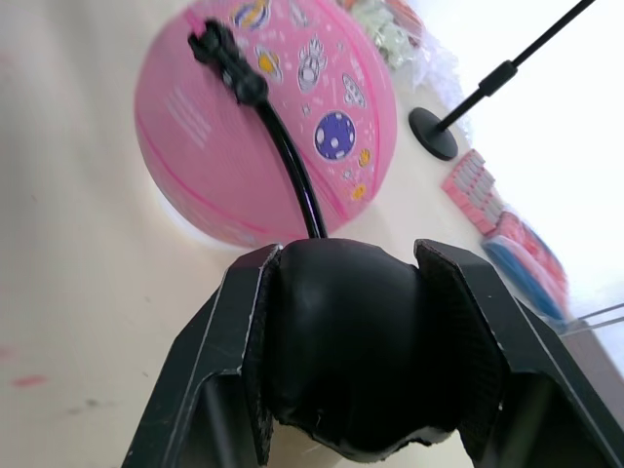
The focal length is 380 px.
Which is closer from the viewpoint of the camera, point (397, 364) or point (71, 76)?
point (397, 364)

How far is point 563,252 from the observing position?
62.9 centimetres

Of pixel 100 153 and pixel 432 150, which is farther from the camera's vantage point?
pixel 432 150

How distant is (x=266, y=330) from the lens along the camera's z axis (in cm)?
7.5

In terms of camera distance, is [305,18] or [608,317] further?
[608,317]

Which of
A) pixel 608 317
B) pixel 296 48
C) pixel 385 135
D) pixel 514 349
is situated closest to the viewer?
pixel 514 349

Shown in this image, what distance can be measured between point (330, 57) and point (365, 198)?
9.4 cm

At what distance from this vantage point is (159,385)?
2.28 inches

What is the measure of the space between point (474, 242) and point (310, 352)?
522mm

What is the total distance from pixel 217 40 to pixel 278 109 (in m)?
0.045

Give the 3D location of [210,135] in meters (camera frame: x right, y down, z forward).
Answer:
(-0.055, -0.050, 0.200)

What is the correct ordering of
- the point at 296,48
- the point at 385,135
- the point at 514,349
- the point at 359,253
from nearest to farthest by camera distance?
the point at 514,349, the point at 359,253, the point at 296,48, the point at 385,135

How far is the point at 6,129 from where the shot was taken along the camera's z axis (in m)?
0.255

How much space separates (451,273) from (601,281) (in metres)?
0.675

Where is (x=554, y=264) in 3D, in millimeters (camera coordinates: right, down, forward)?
(377, 56, 589)

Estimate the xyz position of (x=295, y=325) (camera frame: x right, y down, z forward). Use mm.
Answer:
(-3, 18, 71)

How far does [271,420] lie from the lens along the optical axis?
2.86 inches

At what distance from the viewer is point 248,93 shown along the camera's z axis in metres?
0.173

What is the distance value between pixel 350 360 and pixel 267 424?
2.0 centimetres

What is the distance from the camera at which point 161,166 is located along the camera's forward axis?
21.9 centimetres

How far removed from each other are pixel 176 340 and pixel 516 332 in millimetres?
56

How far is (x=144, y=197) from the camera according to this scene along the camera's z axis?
0.946 ft

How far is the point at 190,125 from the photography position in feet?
0.659
